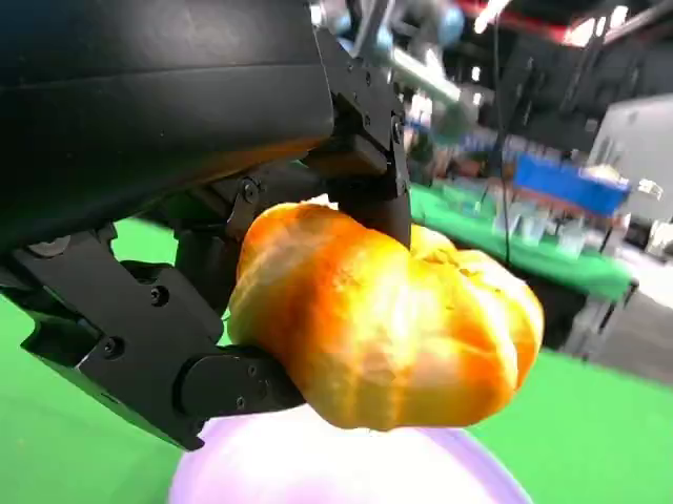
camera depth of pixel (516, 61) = 297 centimeters.
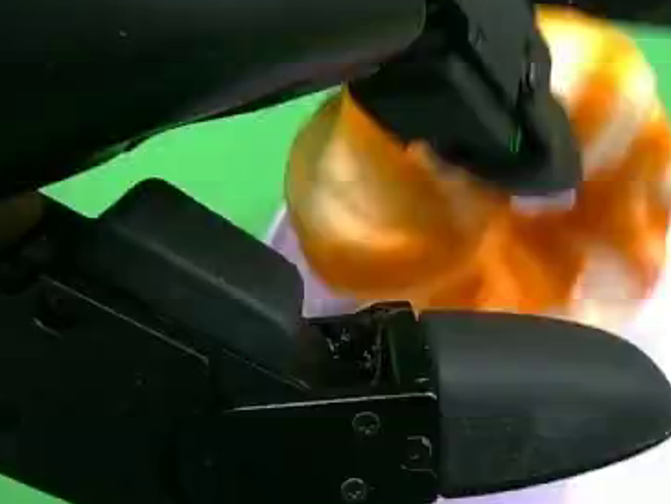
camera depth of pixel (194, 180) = 30 centimeters.
